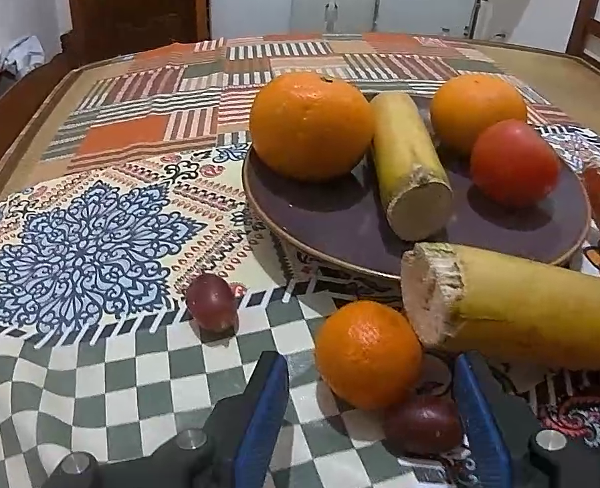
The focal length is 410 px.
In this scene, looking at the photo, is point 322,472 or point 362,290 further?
point 362,290

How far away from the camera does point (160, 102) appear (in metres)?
0.81

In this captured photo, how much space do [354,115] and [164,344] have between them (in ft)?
0.46

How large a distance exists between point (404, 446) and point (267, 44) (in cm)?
117.7

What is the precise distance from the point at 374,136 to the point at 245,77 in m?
0.77

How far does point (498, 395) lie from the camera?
0.278ft

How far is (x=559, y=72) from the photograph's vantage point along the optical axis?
43.21 inches

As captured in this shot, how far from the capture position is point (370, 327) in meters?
0.12

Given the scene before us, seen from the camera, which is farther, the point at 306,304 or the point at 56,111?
the point at 56,111

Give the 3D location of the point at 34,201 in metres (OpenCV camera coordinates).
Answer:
(-0.198, -0.032, 0.256)

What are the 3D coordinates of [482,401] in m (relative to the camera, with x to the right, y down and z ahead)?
(0.042, 0.037, 0.084)

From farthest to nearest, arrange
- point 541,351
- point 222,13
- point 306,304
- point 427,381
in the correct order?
point 222,13
point 306,304
point 427,381
point 541,351

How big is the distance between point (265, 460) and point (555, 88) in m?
1.23

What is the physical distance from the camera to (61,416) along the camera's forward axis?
13.2 centimetres

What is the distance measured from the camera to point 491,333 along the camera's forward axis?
112mm

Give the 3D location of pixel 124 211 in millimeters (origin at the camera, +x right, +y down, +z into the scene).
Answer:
(-109, -20, 237)

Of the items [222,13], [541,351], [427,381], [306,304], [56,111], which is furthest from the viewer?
[222,13]

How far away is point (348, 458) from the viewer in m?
0.12

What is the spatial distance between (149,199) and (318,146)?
11.5 cm

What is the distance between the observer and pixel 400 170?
0.579 feet

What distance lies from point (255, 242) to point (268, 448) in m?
0.13

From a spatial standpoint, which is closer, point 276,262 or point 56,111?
point 276,262

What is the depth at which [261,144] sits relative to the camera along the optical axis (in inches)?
8.15
